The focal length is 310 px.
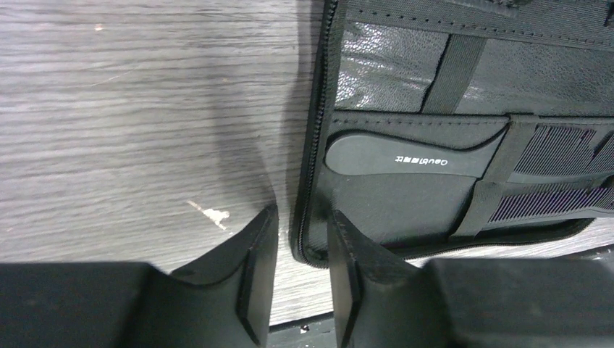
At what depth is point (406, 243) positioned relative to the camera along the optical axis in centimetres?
18.7

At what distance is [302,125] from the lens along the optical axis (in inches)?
5.10

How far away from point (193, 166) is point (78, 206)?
4.7 centimetres

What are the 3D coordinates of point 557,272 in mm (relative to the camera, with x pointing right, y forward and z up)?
(28, 34, -11)

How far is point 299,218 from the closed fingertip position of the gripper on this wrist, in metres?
0.003

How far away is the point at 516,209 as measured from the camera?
19.1 centimetres

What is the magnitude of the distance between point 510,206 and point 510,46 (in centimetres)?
10.0

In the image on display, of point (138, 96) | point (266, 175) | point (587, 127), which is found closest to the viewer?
point (138, 96)

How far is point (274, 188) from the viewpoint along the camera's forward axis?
144 millimetres

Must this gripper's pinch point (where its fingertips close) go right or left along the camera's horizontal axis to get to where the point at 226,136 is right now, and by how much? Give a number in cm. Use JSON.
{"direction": "left", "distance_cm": 2.9}

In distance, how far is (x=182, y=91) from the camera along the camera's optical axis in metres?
0.11

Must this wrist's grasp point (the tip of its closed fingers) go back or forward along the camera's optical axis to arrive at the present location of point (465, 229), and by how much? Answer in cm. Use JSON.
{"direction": "forward", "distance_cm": 4.2}

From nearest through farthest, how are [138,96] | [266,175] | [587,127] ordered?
[138,96], [266,175], [587,127]

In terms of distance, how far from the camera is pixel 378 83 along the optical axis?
125mm

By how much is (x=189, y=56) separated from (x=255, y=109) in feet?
0.10

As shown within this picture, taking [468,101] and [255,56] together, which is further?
[468,101]

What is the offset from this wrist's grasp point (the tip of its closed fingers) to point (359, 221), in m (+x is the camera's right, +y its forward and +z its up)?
(0.031, 0.016, -0.006)

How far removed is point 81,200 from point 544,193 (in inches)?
9.55

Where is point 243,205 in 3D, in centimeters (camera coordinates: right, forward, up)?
(-2.9, 14.4, -1.4)

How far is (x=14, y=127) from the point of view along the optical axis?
3.98 inches

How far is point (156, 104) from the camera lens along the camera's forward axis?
109 mm

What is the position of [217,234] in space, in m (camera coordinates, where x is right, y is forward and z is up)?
(-0.043, 0.149, -0.029)

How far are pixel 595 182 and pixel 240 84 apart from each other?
22.4cm

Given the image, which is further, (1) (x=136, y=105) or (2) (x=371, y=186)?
(2) (x=371, y=186)

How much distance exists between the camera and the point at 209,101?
0.11 m

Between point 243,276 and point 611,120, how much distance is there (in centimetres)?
21.0
